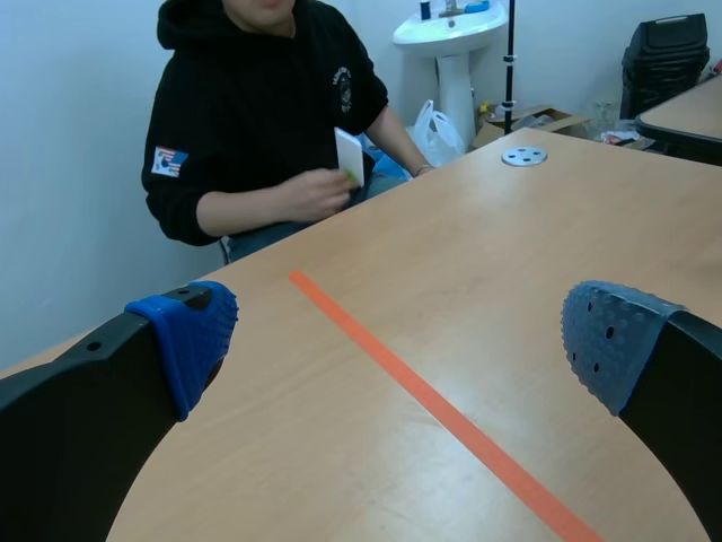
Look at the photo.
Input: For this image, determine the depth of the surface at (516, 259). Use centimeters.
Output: 54.7 centimeters.
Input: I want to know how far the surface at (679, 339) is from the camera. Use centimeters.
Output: 8.2 centimeters.
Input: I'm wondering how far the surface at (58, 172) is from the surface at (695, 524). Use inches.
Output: 39.9 inches.
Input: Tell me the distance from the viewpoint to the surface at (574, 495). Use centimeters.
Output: 31.4 centimeters.
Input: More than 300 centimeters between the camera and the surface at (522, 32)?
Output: No.
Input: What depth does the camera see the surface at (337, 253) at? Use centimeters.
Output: 62.4 centimeters.
